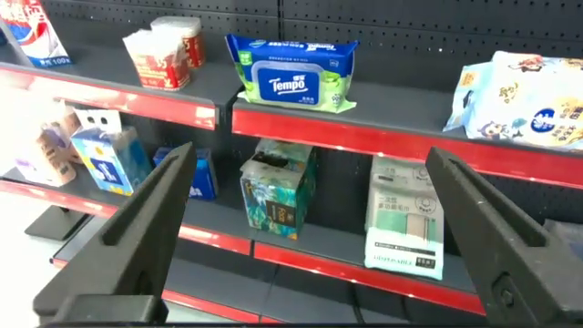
(1) Which sits further from the lens, the point at 198,52 or the point at 322,97?
Solution: The point at 198,52
(2) Is the camera closer to the point at 472,29 than to the point at 455,288? Answer yes or no.
Solution: Yes
(3) Work out how far the point at 444,263 is from the camera's viewpoint.
Solution: About 0.733 meters
(4) What distance separates the point at 71,141 from the camera?
Solution: About 0.769 meters
(5) The point at 107,213 — depth?
Solution: About 0.805 meters
(6) Measure the straight-line distance from the point at 198,52 to the point at 107,213.
Solution: About 0.523 meters
